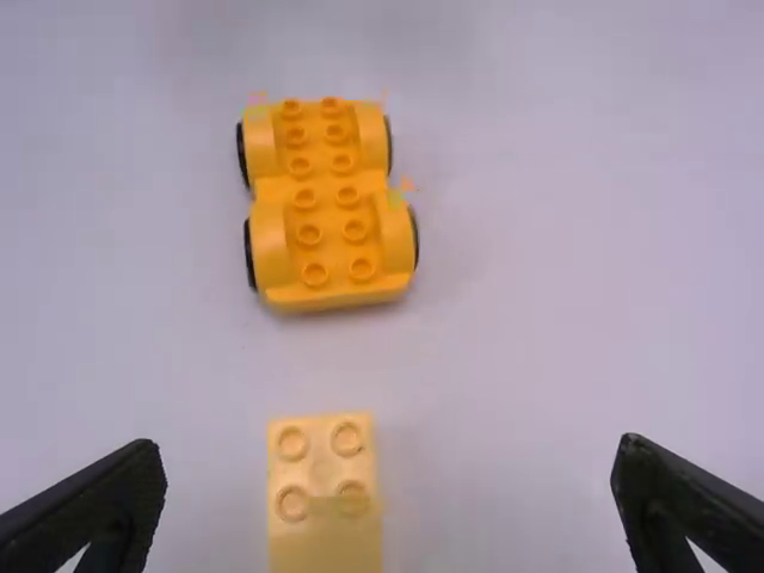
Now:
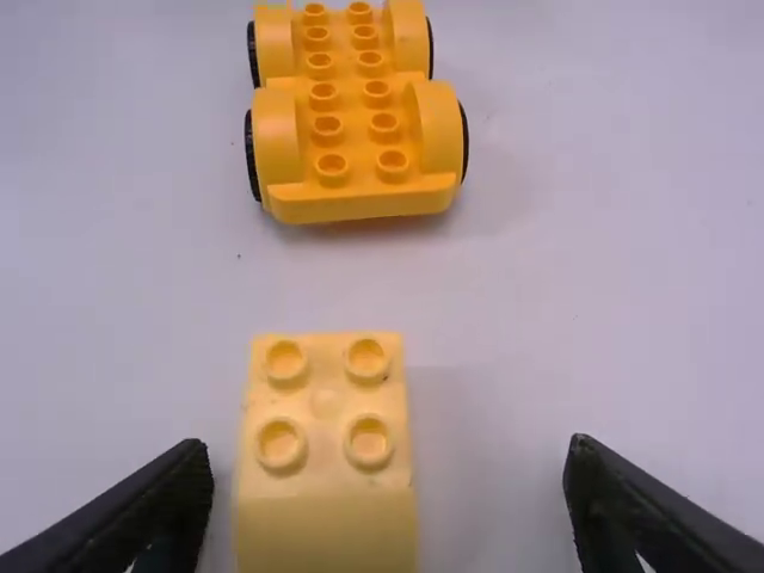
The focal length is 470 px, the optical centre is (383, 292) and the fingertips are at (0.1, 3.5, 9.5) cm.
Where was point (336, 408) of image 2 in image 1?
[327, 475]
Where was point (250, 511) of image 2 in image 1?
[274, 545]
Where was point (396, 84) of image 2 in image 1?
[363, 187]
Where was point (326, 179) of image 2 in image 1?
[311, 286]
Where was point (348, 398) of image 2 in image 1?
[336, 467]
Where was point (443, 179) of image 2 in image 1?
[400, 278]
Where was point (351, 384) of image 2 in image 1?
[337, 456]
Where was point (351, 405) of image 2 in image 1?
[338, 472]
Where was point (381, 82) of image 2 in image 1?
[351, 188]
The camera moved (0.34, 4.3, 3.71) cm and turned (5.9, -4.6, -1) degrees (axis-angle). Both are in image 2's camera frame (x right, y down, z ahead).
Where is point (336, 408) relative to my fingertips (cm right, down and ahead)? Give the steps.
Same point in image 1: (327, 475)
Lens distortion: small
Without the rotation = (327, 475) rotated by (-5.9, 4.6, 1) degrees = (360, 531)
Disparity in y = 531 - 408 = 123 px
Pixels from centre = 531 - 292 = 239 px
Depth = (focal length * move down - pixels from centre * move ahead) / disparity = (470 * 4.3 - 239 * 3.71) / 123 = (2021 - 886.69) / 123 = 1134.31 / 123 = 9.2 cm
Right of the camera = (x - centre x) * depth / focal length = (336 - 383) * 9.2 / 470 = -0.9 cm
Down from the camera = (y - centre y) * depth / focal length = (408 - 292) * 9.2 / 470 = 2.3 cm
From the fingertips = (right, down, depth) - fingertips = (-0.9, 2.3, 9.2) - (0.1, 3.5, 9.5) = (-1.0, -1.2, -0.3) cm
Is that point where the fingertips would close? maybe
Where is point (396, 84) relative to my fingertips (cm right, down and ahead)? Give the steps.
Same point in image 1: (363, 187)
Lens distortion: small
Without the rotation = (363, 187) rotated by (-5.9, 4.6, 1) degrees = (402, 237)
Disparity in y = 237 - 84 = 153 px
Pixels from centre = 237 - 292 = -55 px
Depth = (focal length * move down - pixels from centre * move ahead) / disparity = (470 * 4.3 - (-55) * 3.71) / 153 = (2021 - (-204.05)) / 153 = 2225.05 / 153 = 14.5 cm
Right of the camera = (x - centre x) * depth / focal length = (396 - 383) * 14.5 / 470 = 0.4 cm
Down from the camera = (y - centre y) * depth / focal length = (84 - 292) * 14.5 / 470 = -6.4 cm
From the fingertips = (right, down, depth) - fingertips = (0.4, -6.4, 14.5) - (0.1, 3.5, 9.5) = (0.3, -9.9, 5.0) cm
Is that point where the fingertips would close? no
